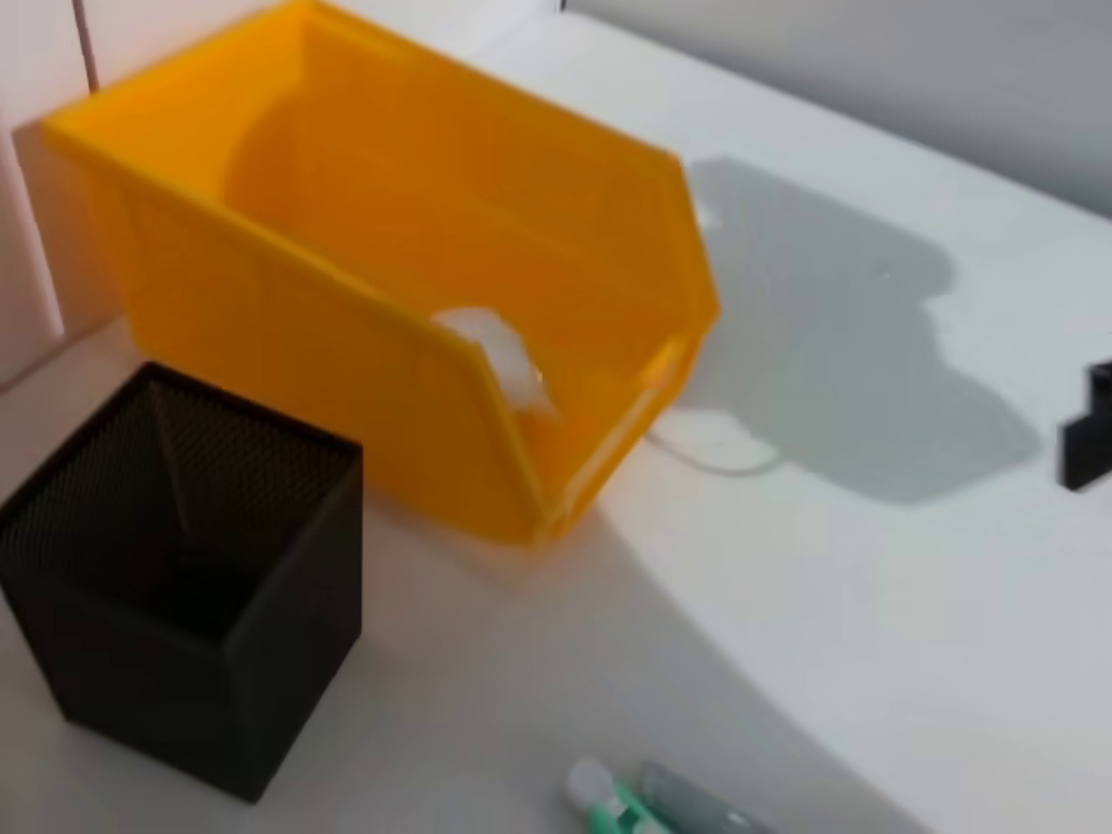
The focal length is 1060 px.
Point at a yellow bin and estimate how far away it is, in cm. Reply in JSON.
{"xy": [435, 261], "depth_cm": 49.4}
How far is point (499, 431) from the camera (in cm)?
34.2
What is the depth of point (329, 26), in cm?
44.8
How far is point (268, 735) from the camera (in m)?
0.318
